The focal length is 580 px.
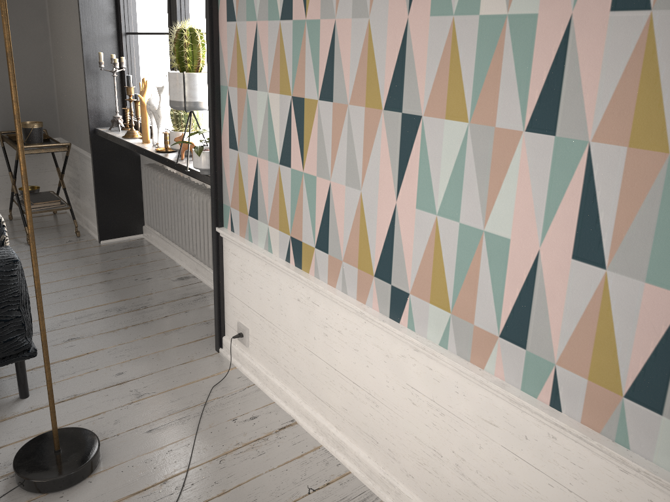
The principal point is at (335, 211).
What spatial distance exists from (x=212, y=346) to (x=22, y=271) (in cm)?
89

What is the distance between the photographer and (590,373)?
1.21m

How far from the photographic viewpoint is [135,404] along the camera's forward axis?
88.1 inches

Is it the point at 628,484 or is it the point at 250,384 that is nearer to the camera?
the point at 628,484

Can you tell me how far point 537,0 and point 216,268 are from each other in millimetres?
1773

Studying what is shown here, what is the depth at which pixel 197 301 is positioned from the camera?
315 cm

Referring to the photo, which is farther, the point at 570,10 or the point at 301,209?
the point at 301,209

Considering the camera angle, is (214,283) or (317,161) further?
(214,283)

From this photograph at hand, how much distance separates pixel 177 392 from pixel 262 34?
1.43 metres

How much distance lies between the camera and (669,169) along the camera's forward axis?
1.02m

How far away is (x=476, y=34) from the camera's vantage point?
1.31 m

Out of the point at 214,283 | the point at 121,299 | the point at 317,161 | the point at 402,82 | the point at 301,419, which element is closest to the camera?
the point at 402,82

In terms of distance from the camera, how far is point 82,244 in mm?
3950

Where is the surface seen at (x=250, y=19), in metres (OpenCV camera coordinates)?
(-0.30, -0.68, 2.07)

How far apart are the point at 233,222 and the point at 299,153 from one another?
0.60m

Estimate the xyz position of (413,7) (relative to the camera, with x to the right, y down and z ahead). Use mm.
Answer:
(197, -510, 1445)

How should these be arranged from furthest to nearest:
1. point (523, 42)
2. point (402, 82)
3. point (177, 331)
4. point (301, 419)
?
point (177, 331)
point (301, 419)
point (402, 82)
point (523, 42)

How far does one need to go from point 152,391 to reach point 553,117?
74.1 inches

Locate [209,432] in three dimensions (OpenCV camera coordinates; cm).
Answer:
(-45, 80, 209)

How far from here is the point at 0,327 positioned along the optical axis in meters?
2.08

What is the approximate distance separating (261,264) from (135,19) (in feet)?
7.68

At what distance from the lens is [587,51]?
1110 mm

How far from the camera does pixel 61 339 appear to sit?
2704mm
